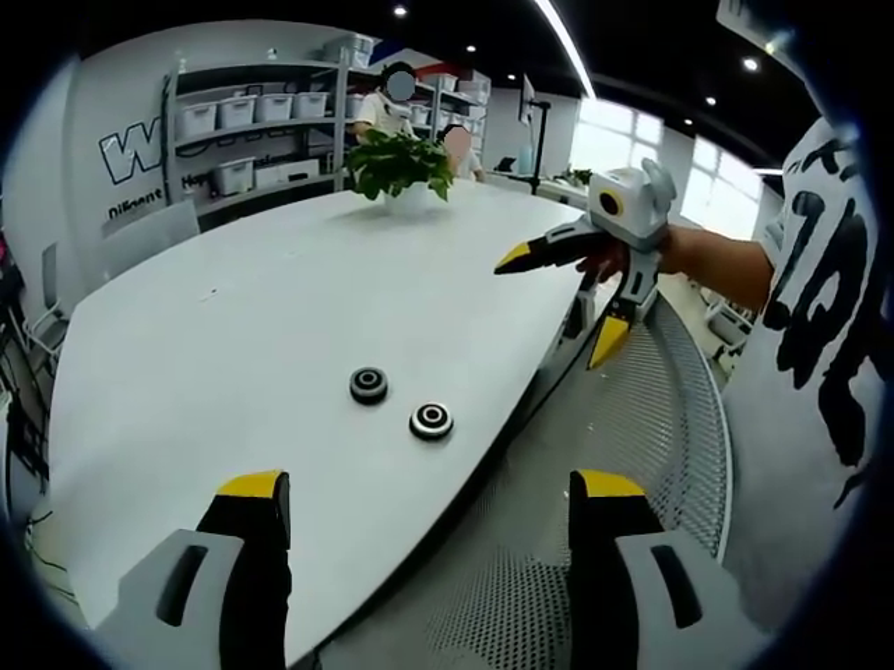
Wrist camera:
Q1. How wide must the gripper open to fit around the small metal wheel seen at (368, 383)?
a. 4.2 cm
b. 6.5 cm
A1. a.

